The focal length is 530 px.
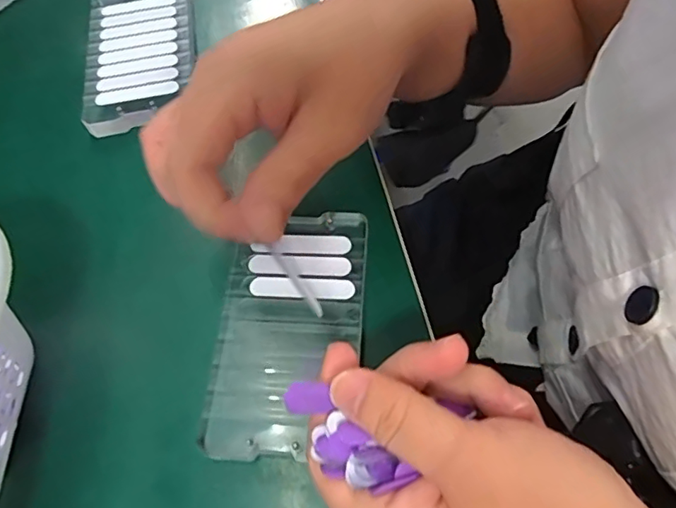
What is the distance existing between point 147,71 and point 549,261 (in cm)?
27.3

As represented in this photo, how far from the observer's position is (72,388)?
25.6cm

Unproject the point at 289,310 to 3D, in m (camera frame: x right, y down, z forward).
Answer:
(-0.023, 0.027, 0.255)

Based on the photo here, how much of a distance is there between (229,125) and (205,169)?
18 millimetres

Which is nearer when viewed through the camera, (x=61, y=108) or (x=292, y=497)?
(x=292, y=497)

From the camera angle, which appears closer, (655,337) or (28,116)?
(655,337)

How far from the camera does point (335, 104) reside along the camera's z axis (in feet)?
0.653

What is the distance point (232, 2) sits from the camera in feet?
1.390

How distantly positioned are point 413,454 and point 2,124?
33.0 cm

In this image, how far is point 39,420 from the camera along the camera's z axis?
0.249 meters

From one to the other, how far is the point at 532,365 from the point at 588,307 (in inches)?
6.21

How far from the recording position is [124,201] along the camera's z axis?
0.308 m

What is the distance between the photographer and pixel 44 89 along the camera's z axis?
35.4 centimetres

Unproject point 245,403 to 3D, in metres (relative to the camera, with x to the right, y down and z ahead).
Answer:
(-0.041, 0.066, 0.236)

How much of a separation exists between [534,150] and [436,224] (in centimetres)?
11.7

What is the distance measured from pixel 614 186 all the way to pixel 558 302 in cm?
10.6

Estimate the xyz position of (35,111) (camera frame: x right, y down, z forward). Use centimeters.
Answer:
(-19.5, -9.2, 34.4)

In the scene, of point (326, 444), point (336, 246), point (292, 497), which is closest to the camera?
point (326, 444)

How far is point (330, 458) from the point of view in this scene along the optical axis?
18.1 cm

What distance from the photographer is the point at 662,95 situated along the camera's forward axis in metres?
0.193

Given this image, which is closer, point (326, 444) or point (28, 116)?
point (326, 444)

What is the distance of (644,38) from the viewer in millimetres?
204

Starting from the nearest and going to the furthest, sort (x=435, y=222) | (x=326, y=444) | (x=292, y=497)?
(x=326, y=444), (x=292, y=497), (x=435, y=222)
